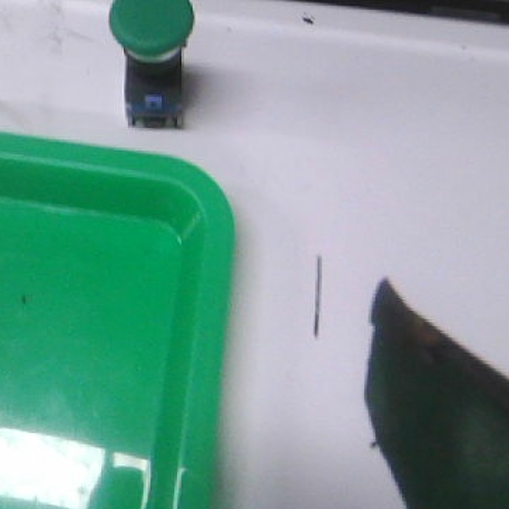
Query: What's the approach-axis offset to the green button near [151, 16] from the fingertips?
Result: Around 21.3 centimeters.
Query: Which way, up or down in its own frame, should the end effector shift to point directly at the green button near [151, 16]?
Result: Up.
